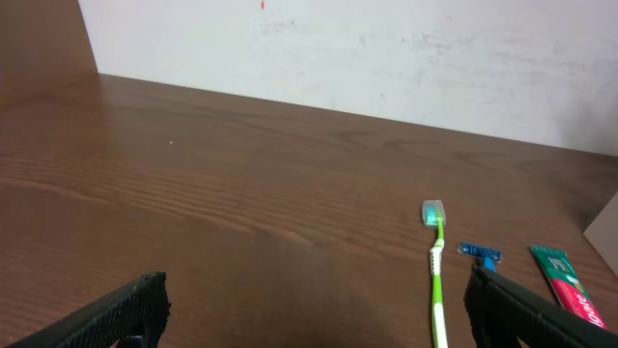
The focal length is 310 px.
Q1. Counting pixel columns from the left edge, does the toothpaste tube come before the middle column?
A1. No.

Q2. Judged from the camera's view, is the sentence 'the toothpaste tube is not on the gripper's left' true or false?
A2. True.

